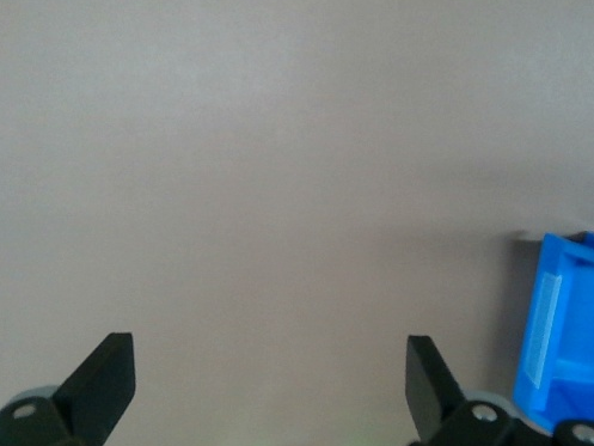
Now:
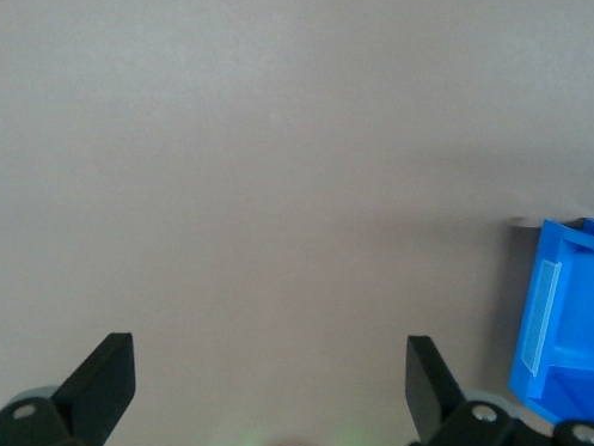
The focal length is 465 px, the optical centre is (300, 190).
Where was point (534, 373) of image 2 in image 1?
[537, 385]
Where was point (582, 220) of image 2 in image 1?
[584, 234]
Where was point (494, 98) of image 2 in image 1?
[494, 115]
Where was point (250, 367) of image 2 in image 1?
[257, 377]
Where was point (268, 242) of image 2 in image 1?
[275, 254]
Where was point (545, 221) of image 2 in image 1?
[546, 235]
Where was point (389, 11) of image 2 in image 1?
[392, 31]
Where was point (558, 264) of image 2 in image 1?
[559, 277]
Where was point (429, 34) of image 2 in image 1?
[431, 53]
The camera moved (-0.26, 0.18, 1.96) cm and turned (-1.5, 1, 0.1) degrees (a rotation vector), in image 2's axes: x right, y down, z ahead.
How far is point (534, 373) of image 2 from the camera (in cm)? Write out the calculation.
Match in image 1: (537, 385)
Lens distortion: small
With the camera's turn undone = (537, 385) rotated by (1.5, -1, -0.1) degrees = (525, 369)
Parallax in x = 525 - 534 = -9 px, too small to triangulate
Depth by eye ≈ 60.2 cm
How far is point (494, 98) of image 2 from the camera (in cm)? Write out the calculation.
Match in image 1: (494, 115)
Lens distortion: small
With the camera's turn undone = (494, 115) rotated by (1.5, -1, -0.1) degrees = (485, 103)
Parallax in x = 485 - 494 = -9 px, too small to triangulate
Depth by eye ≈ 60.4 cm
